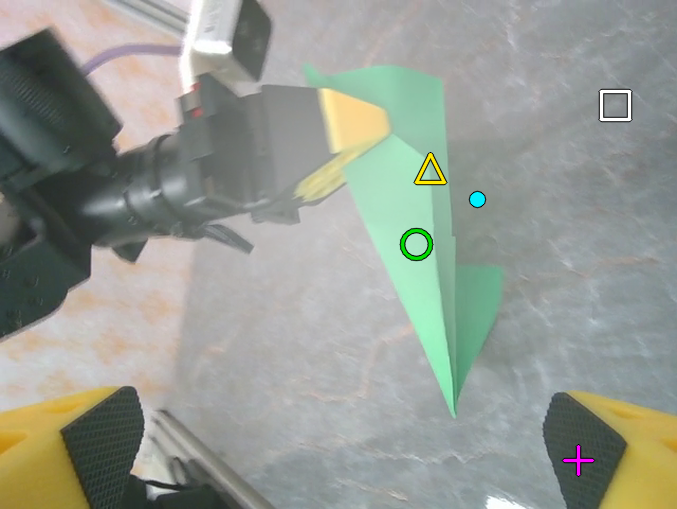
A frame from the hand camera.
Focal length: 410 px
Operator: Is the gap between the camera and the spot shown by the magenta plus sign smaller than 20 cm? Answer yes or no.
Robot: Yes
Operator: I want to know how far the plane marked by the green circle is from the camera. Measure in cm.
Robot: Approximately 21.5 cm
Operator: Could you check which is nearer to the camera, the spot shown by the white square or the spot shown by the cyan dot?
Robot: The spot shown by the white square
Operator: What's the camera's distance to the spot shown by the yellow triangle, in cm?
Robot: Approximately 22.6 cm
